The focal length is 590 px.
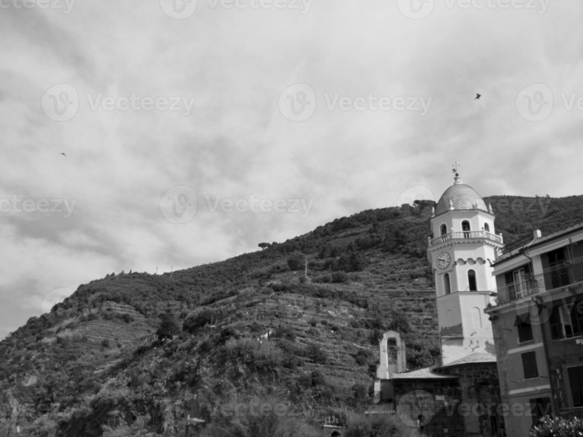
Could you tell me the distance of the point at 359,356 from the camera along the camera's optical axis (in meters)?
59.7

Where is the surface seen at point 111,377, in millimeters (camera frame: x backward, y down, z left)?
(-72938, 19668, 22352)

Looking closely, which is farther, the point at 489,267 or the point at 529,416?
the point at 489,267

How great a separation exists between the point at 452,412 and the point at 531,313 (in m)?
9.82

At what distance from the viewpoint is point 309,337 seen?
63.7 m

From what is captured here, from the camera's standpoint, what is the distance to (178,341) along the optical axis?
7306cm

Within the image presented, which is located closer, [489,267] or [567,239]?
[567,239]

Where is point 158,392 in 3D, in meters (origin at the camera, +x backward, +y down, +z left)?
(-57.91, 17.15, 13.13)

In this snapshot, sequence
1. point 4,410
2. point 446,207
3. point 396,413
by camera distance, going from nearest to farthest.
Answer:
1. point 396,413
2. point 446,207
3. point 4,410

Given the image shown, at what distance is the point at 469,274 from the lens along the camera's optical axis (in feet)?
131

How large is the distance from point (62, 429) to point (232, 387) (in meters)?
24.8

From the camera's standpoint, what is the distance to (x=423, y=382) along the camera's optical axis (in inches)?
1444

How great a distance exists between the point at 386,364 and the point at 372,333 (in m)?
27.9

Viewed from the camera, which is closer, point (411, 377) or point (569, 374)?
point (569, 374)

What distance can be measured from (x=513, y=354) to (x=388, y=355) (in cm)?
1577

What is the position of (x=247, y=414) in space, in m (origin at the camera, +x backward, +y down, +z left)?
(-33.50, 11.17, 2.52)

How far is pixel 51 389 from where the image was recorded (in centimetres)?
7850

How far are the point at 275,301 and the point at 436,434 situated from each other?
42568 millimetres

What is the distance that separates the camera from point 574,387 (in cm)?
2642

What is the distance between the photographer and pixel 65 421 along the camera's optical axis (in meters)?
66.4

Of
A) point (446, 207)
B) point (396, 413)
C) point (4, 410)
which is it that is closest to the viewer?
point (396, 413)

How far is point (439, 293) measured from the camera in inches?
1606

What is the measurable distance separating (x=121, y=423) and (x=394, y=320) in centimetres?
3137
